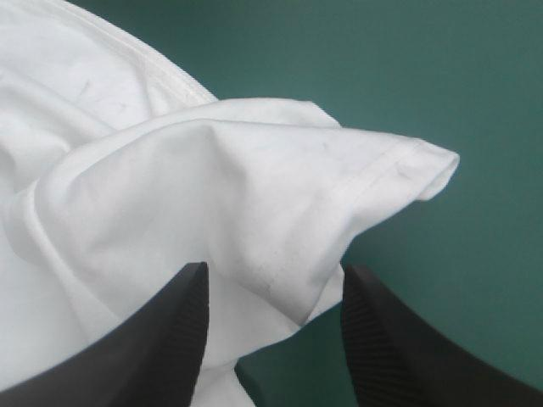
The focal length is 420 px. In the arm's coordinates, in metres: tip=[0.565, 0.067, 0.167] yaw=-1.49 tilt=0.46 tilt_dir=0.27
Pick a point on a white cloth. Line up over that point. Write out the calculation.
White cloth: pixel (137, 177)
Where the gripper would land: (287, 265)
Gap right in the picture ~ -0.051 m
Gap up in the picture ~ 0.036 m
Picture right, in the arm's axes = (cos(yaw), sin(yaw)) = (cos(-1.49), sin(-1.49)) = (0.081, -0.997)
Picture up, in the arm's axes = (-sin(yaw), cos(yaw)) = (0.997, 0.081)
Move = gap right * picture right + gap up * picture up = -0.051 * (0.081, -0.997) + 0.036 * (0.997, 0.081) = (0.032, 0.054) m
New position = tip + move = (0.565, 0.067) + (0.032, 0.054) = (0.597, 0.121) m
Distance to move = sqrt(0.032**2 + 0.054**2) = 0.063 m
Lined up before moving (within 0.02 m)? 0.063 >= 0.02, so no
